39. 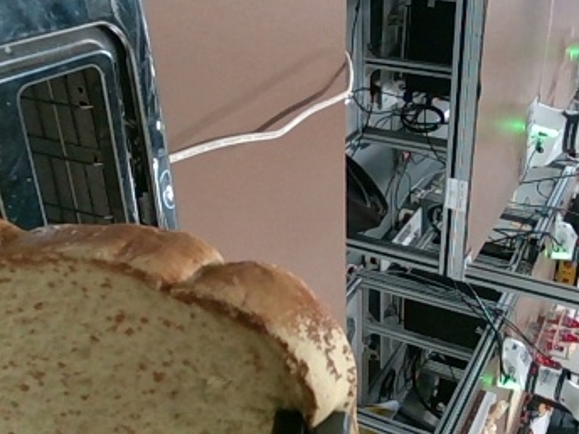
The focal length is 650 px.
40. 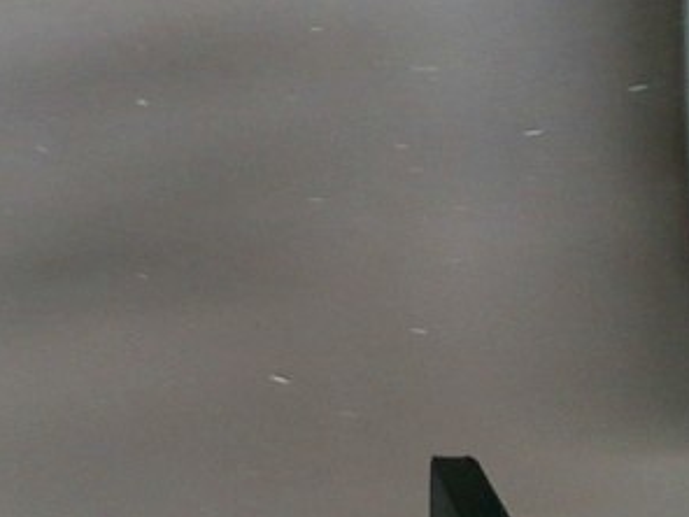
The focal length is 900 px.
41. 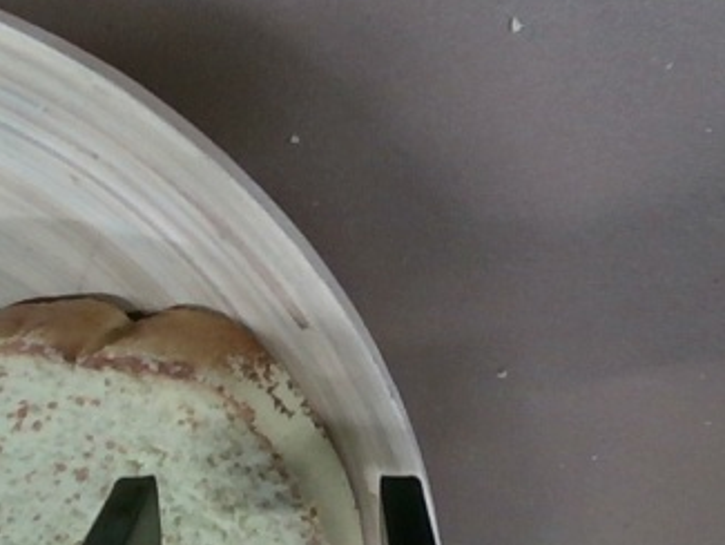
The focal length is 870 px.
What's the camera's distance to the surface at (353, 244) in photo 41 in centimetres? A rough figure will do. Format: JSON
{"value_cm": 21}

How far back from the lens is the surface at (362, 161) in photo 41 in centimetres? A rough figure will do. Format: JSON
{"value_cm": 20}

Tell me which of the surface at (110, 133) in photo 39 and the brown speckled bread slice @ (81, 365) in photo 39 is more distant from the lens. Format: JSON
{"value": "surface at (110, 133) in photo 39"}

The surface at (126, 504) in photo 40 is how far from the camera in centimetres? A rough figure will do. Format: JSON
{"value_cm": 49}

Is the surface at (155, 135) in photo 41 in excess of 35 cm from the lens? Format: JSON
{"value": false}

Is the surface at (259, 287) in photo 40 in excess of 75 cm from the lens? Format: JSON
{"value": false}

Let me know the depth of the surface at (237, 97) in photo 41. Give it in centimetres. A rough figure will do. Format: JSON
{"value_cm": 20}

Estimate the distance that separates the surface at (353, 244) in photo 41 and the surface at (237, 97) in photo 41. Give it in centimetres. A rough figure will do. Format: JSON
{"value_cm": 5}

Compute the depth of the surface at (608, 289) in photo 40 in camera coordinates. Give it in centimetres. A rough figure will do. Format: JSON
{"value_cm": 44}

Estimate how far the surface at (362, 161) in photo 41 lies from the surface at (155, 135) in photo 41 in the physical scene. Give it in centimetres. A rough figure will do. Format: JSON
{"value_cm": 6}

